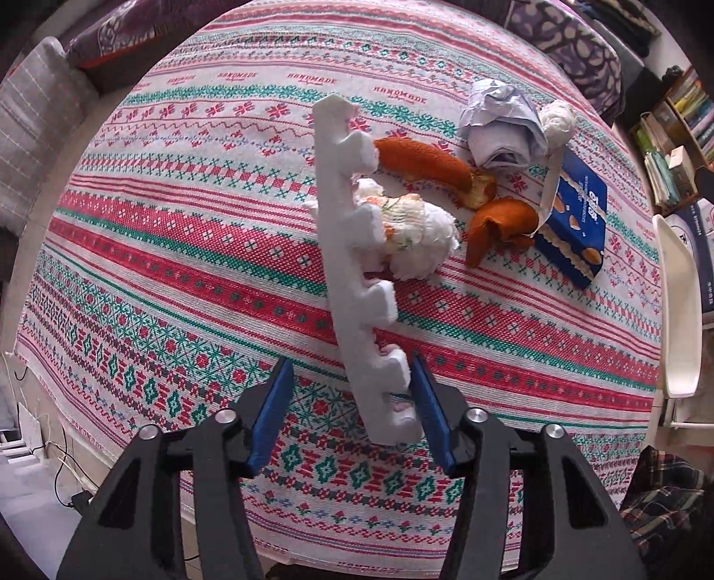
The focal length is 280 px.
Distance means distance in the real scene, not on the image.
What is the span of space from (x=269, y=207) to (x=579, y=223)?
0.628 ft

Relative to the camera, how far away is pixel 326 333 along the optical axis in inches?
5.05

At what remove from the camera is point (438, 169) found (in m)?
0.132

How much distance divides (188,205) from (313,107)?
0.099 m

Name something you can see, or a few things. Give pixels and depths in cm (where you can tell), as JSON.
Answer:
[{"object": "patterned tablecloth", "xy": [178, 249], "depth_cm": 13.3}, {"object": "blue box", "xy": [575, 219], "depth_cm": 12.8}, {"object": "white bin", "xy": [675, 304]}, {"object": "long white notched foam strip", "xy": [352, 277], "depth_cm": 9.8}, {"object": "crumpled tissue wad", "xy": [414, 236], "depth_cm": 10.1}, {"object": "crumpled paper ball", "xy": [501, 130], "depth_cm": 11.6}]

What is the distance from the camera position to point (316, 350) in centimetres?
12.7

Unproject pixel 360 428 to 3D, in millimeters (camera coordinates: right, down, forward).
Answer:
(4, 63, 120)

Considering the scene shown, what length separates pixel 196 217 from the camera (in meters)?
0.137

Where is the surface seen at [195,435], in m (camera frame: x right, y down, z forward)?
(-0.050, 0.045, 0.069)

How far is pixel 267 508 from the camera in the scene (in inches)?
4.28

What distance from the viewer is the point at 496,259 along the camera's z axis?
13.9 cm

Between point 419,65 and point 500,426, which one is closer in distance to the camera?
point 500,426

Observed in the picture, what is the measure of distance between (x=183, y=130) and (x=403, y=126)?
163 mm

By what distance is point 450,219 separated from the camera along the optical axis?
110 mm

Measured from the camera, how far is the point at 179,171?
0.144 meters

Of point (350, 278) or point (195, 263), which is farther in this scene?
point (195, 263)

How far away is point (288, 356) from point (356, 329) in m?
0.044

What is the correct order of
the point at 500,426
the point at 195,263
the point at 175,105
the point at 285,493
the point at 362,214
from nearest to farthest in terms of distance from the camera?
the point at 500,426
the point at 362,214
the point at 285,493
the point at 195,263
the point at 175,105
